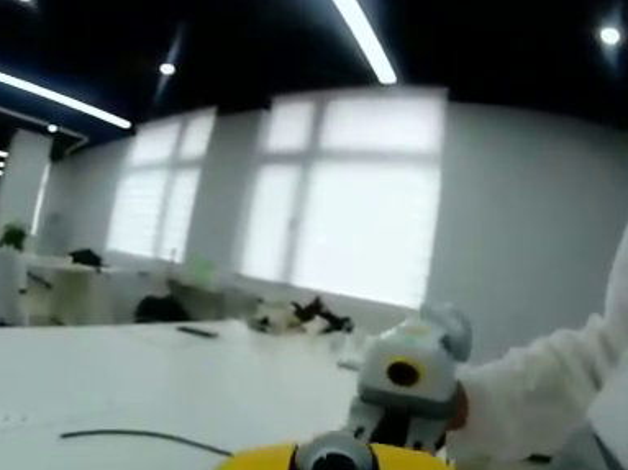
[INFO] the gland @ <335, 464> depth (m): 0.08
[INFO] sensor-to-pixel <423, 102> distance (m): 2.55
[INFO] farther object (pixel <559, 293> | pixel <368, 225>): pixel <368, 225>
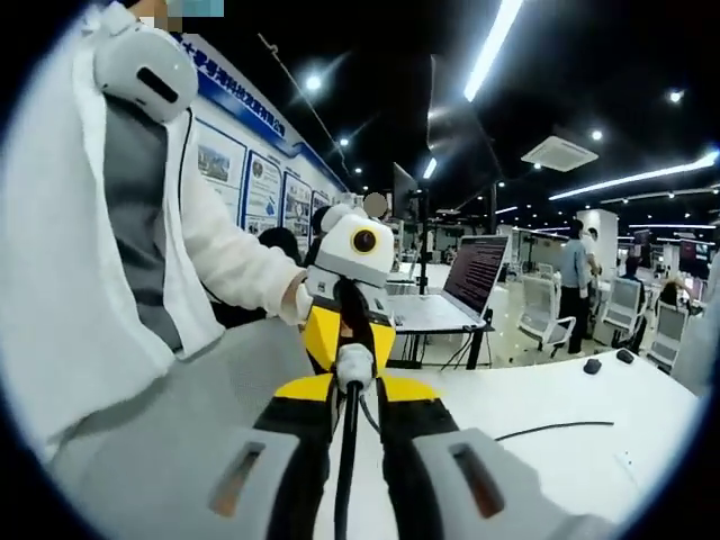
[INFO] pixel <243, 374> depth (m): 0.26
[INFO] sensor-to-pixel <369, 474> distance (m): 0.27
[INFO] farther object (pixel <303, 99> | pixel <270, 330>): pixel <303, 99>
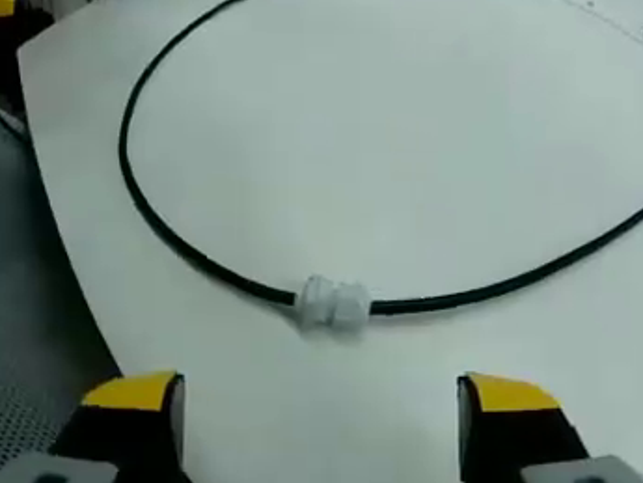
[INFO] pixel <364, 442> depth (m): 0.15
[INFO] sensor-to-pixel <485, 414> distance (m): 0.09
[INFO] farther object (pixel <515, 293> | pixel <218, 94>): pixel <218, 94>
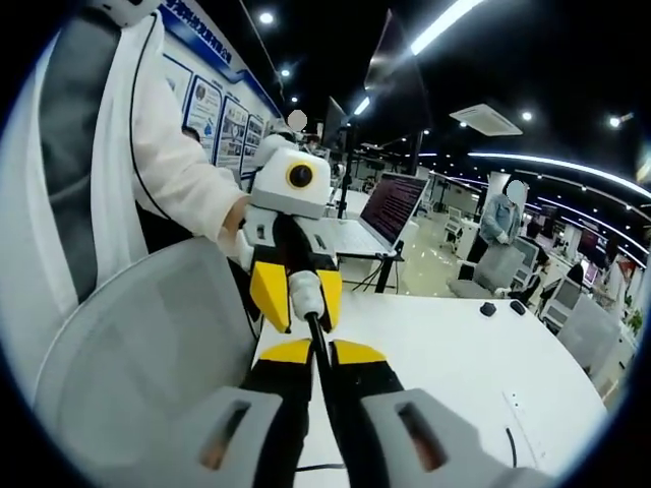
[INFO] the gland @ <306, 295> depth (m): 0.13
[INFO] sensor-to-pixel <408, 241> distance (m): 2.08
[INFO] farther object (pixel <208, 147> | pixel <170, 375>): pixel <208, 147>
